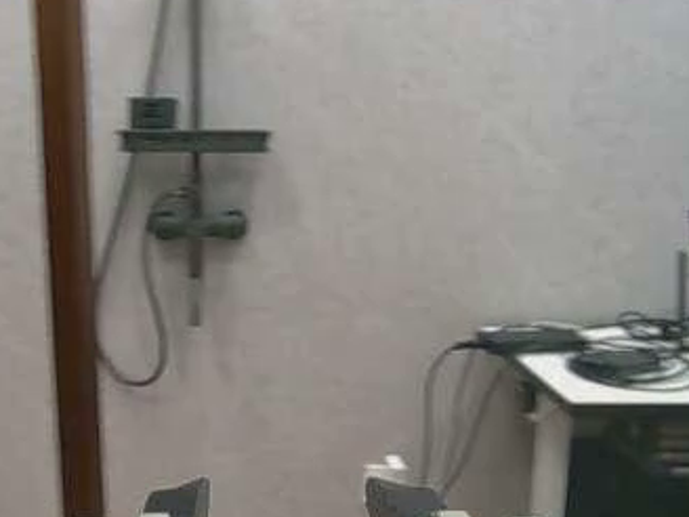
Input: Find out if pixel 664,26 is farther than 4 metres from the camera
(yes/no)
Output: No.
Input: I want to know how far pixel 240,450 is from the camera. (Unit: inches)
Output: About 68.8 inches.
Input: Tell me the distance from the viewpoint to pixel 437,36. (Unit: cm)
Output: About 168.1 centimetres.
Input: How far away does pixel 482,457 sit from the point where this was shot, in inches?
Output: About 70.5 inches.
